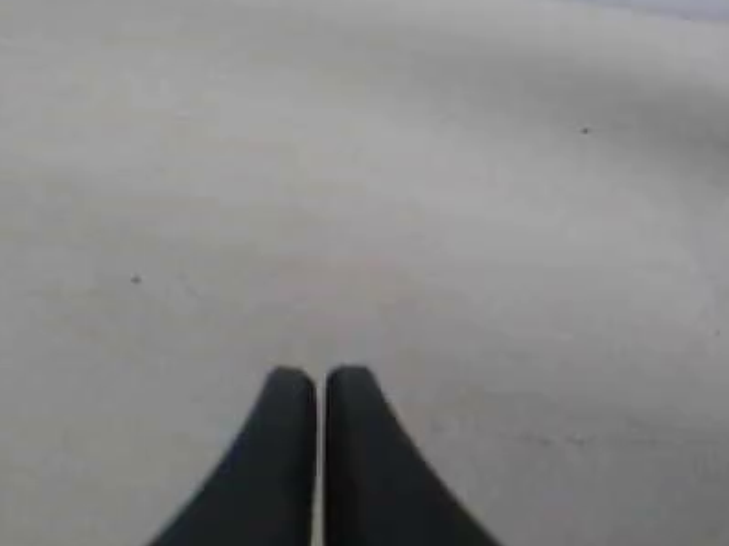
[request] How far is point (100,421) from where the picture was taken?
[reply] The estimated depth of point (100,421) from the camera is 12.9 inches.
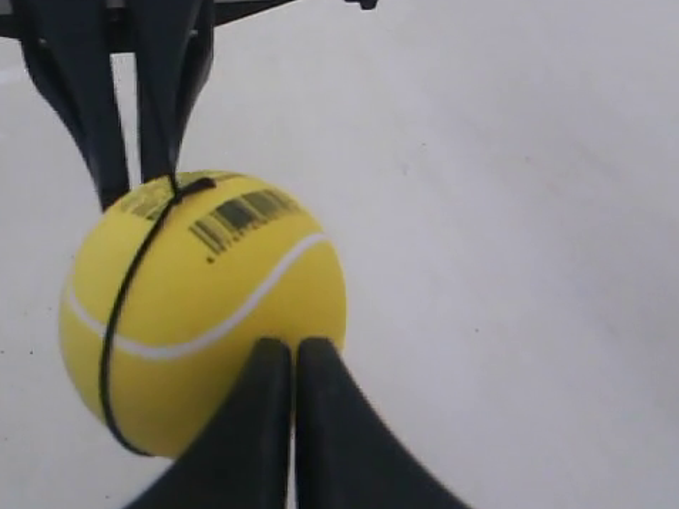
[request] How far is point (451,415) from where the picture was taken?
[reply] The estimated depth of point (451,415) from the camera is 11.3 inches.
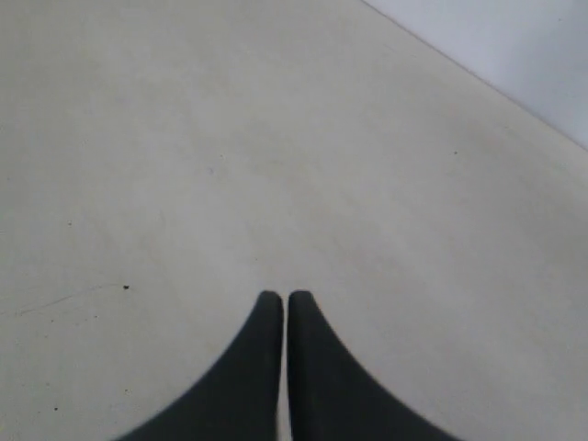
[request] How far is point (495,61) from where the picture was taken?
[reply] The estimated depth of point (495,61) from the camera is 24.0 inches.
